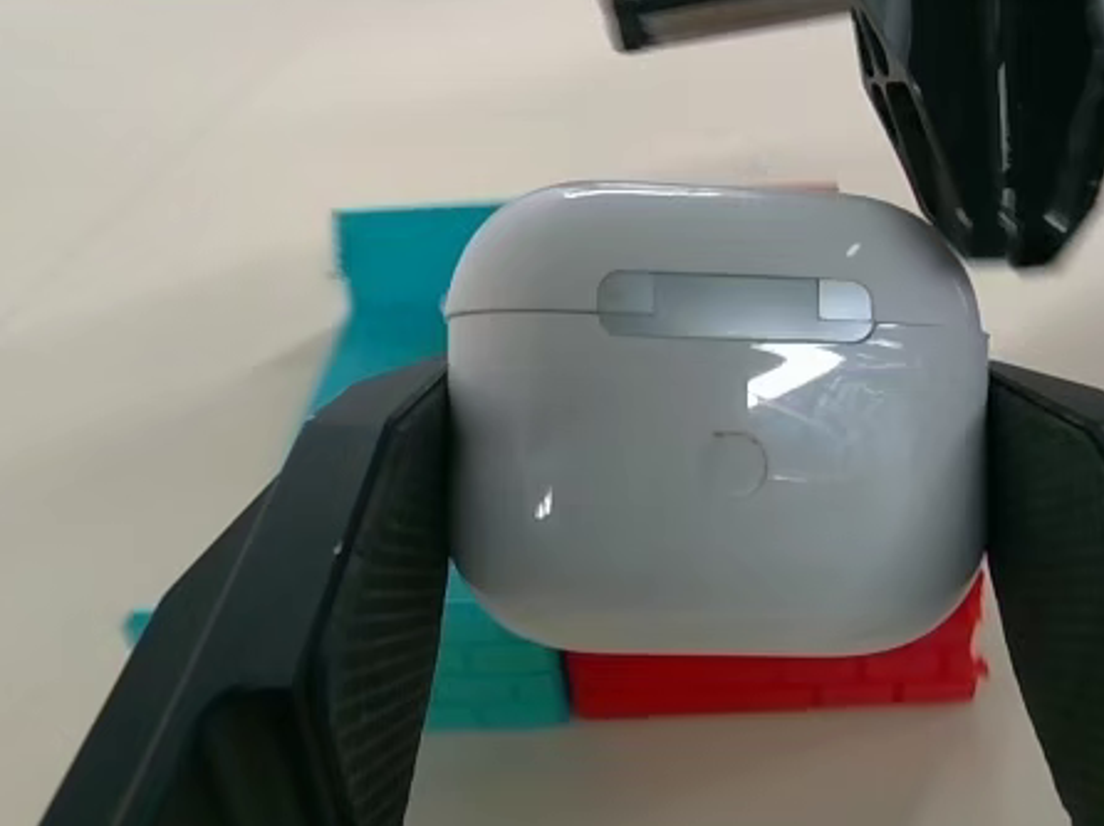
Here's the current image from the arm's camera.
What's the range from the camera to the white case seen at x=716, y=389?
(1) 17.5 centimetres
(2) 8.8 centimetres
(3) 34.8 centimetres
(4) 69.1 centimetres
(2) 8.8 centimetres
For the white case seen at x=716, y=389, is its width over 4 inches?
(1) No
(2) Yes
(1) No
